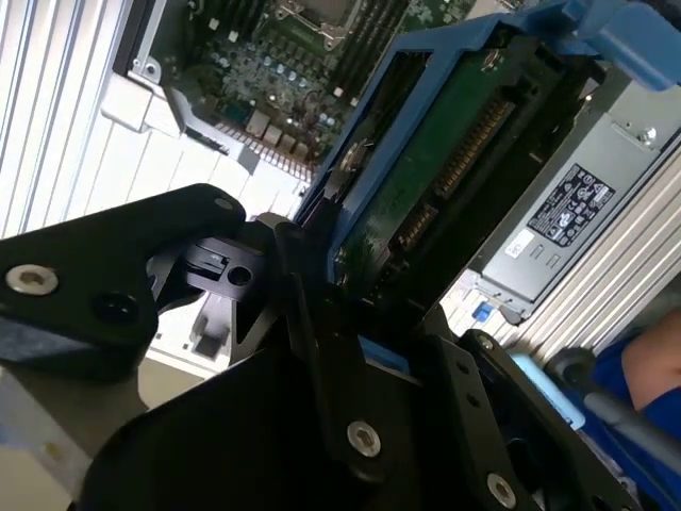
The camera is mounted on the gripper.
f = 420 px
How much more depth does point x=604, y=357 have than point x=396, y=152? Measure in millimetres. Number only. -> 766
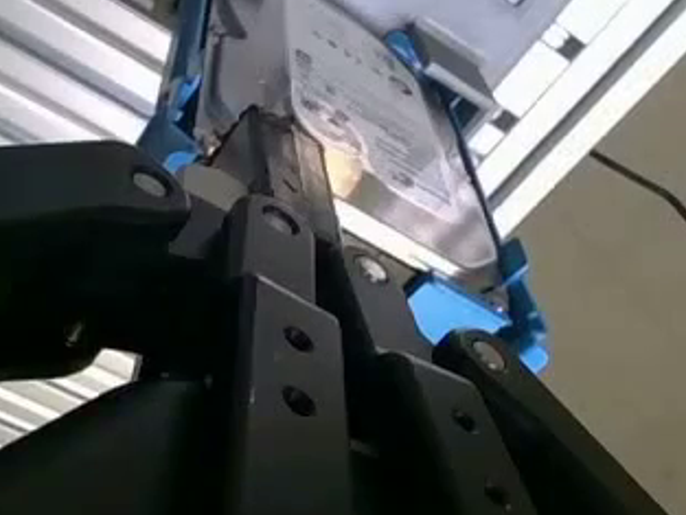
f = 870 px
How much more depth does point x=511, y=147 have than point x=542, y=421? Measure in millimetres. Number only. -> 280
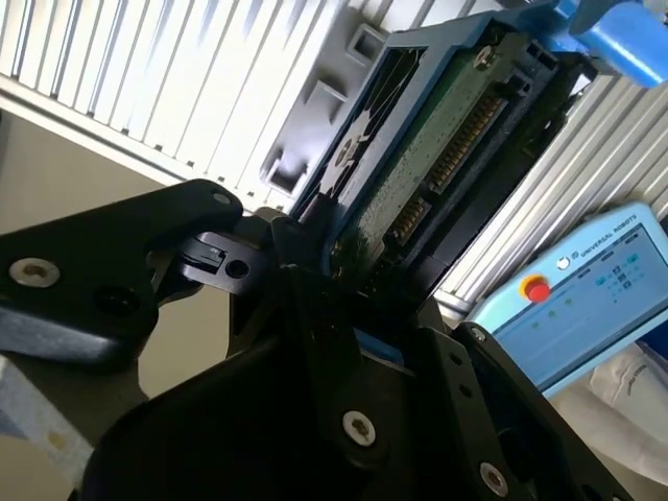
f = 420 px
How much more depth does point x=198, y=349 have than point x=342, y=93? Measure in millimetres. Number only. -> 1034
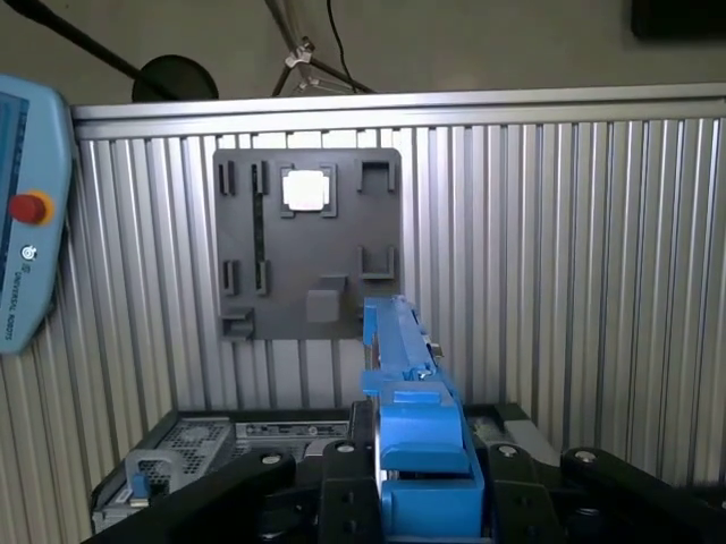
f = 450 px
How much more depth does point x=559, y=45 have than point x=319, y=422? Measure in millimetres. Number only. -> 732
